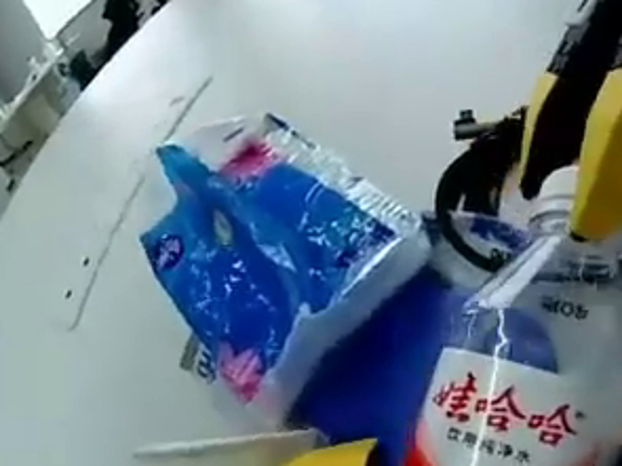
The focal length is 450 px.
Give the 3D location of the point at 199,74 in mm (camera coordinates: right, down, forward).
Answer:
(-144, -179, 496)

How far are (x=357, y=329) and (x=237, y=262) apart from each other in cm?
6.4

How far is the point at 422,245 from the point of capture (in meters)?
0.173

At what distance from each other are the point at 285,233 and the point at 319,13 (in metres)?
0.345

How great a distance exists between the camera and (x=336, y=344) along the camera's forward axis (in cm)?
15.2

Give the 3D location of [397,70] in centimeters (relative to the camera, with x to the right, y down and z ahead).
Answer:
(5.5, -11.6, 30.1)

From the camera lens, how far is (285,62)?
398 mm

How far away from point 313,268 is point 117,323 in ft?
0.650

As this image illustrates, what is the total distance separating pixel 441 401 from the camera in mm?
93

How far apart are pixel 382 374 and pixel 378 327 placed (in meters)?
0.019

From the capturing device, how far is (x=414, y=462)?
9.2 cm

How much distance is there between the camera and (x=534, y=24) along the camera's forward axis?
0.269 metres

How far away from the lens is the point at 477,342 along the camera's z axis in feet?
0.308

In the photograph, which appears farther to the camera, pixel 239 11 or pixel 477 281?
pixel 239 11

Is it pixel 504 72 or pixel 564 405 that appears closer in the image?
pixel 564 405

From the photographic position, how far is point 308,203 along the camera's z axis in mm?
202

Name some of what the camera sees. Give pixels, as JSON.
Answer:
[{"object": "water bottle", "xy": [496, 443]}]

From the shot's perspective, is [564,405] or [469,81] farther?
[469,81]
